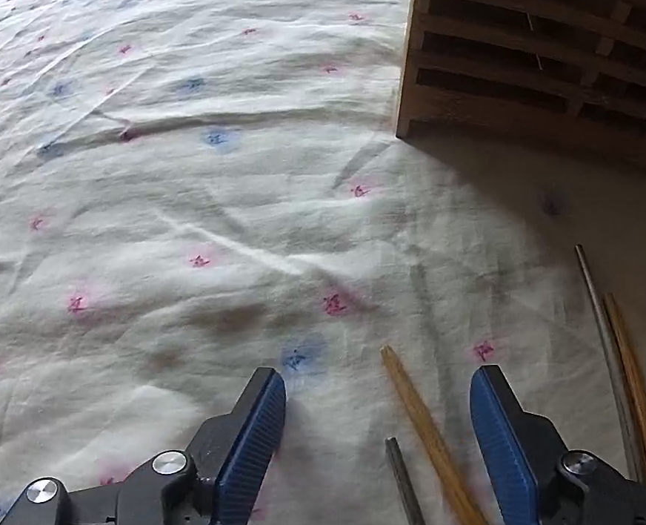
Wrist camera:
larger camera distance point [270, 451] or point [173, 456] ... point [270, 451]
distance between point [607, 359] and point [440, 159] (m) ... 0.098
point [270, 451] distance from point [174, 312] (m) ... 0.055
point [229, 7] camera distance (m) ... 0.235
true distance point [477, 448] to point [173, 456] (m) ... 0.082
